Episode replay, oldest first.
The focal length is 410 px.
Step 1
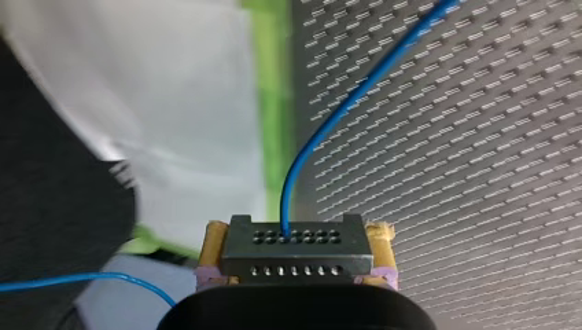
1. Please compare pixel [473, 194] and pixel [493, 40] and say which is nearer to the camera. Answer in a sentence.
Between pixel [473, 194] and pixel [493, 40], the one that comes first in depth is pixel [493, 40].
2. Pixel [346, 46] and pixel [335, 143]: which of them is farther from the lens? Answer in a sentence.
Between pixel [346, 46] and pixel [335, 143], the greater distance from the camera belongs to pixel [335, 143].
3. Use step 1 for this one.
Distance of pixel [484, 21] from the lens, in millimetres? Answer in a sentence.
The distance between the camera and pixel [484, 21] comes out to 321 mm.
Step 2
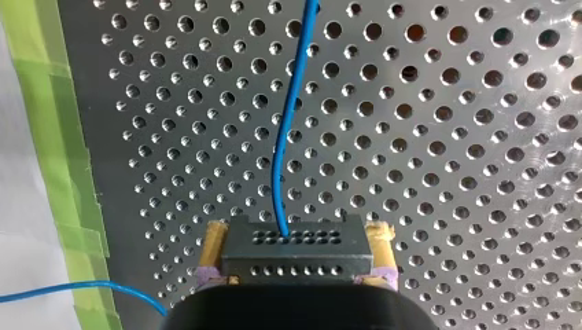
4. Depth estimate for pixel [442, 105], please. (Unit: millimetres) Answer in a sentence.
In camera coordinates, pixel [442, 105] has a depth of 218 mm.
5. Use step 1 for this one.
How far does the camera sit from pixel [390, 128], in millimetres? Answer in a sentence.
Relative to the camera, pixel [390, 128] sits at a depth of 412 mm.
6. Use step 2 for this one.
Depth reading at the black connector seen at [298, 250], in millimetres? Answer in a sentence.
Relative to the camera, the black connector seen at [298, 250] sits at a depth of 120 mm.
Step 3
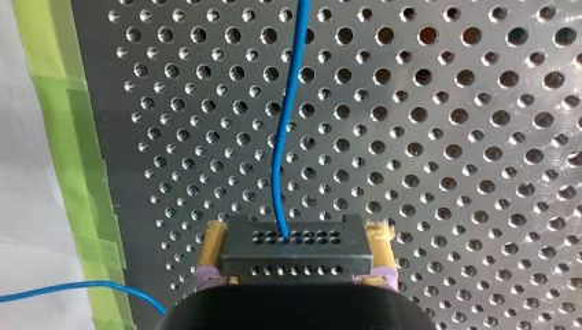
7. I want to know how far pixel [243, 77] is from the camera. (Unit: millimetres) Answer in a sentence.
From the look of it, pixel [243, 77] is 234 mm from the camera.
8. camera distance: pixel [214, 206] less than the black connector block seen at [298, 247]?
No.
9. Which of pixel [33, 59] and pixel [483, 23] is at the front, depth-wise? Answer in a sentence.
For pixel [33, 59] versus pixel [483, 23], closer to the camera is pixel [483, 23].
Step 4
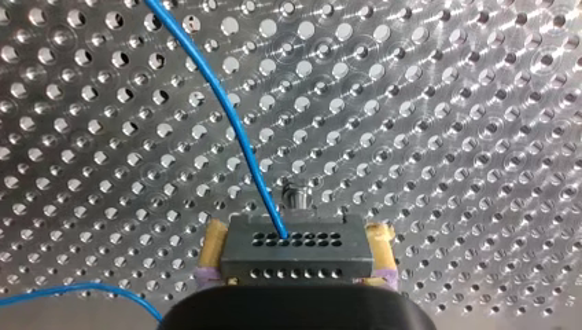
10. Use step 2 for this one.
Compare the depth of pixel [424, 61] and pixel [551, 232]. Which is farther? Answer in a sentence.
Between pixel [551, 232] and pixel [424, 61], the one that lies farther from the camera is pixel [551, 232].
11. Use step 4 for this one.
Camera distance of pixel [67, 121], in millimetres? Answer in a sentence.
The range from the camera to pixel [67, 121] is 243 mm.
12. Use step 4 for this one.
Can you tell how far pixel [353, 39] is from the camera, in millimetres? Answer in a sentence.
The range from the camera to pixel [353, 39] is 220 mm.
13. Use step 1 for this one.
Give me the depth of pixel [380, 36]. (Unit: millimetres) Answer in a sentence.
From the lens, pixel [380, 36] is about 358 mm away.
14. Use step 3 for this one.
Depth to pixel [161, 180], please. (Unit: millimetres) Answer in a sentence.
In camera coordinates, pixel [161, 180] has a depth of 282 mm.
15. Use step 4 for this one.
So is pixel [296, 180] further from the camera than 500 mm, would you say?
No.
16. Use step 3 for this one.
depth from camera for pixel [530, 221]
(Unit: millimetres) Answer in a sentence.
Pixel [530, 221] appears at a camera distance of 235 mm.
